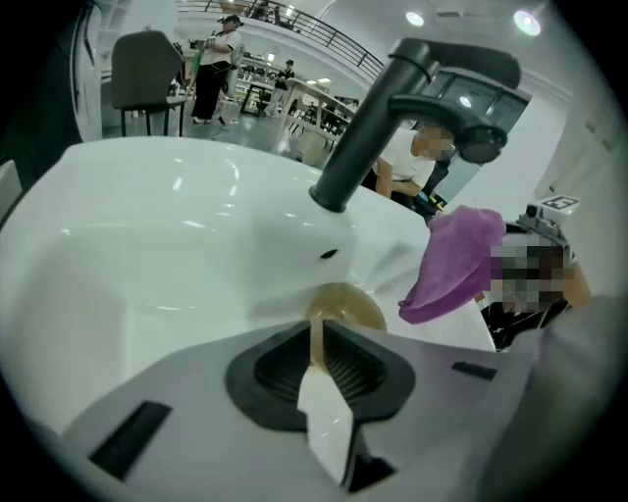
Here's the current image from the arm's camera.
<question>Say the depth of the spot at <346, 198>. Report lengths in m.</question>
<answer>The spot at <346, 198> sits about 0.152 m away.</answer>
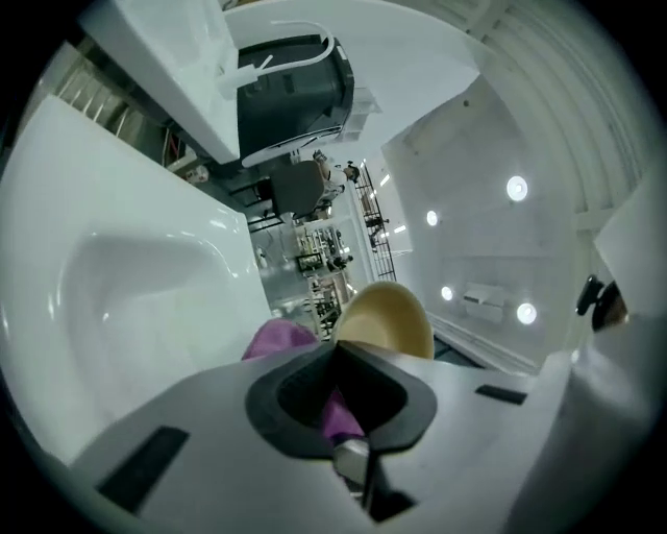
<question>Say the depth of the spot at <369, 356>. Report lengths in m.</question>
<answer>The spot at <369, 356> sits about 0.081 m away.</answer>
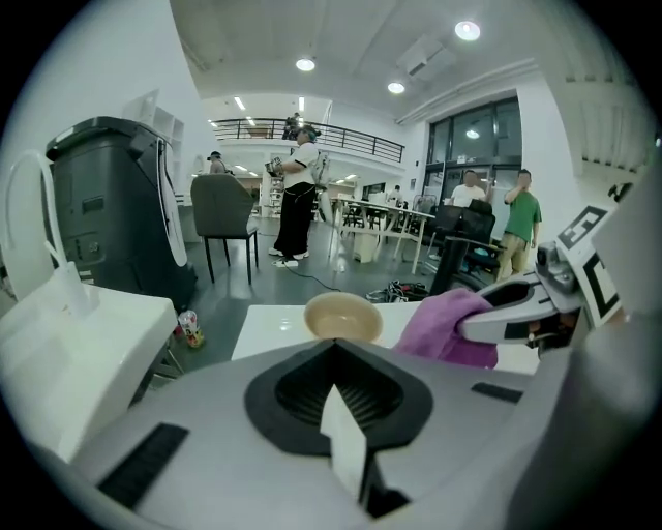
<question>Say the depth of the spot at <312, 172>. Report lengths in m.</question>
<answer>The spot at <312, 172> sits about 1.451 m away.</answer>
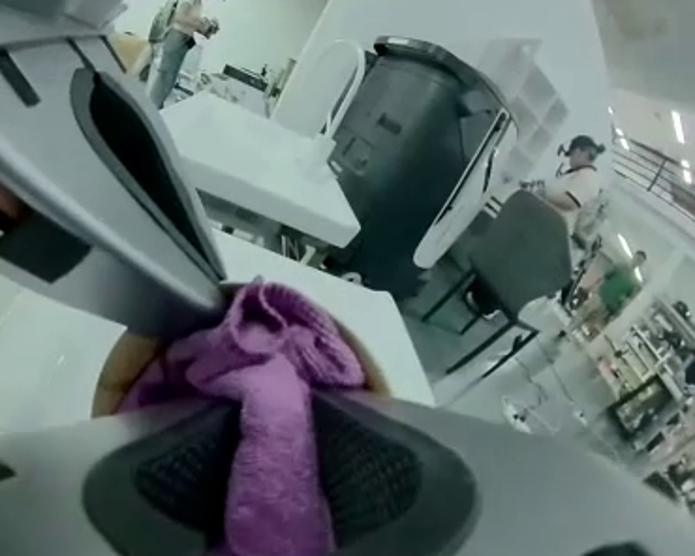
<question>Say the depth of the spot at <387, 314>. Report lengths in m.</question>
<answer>The spot at <387, 314> sits about 0.392 m away.</answer>
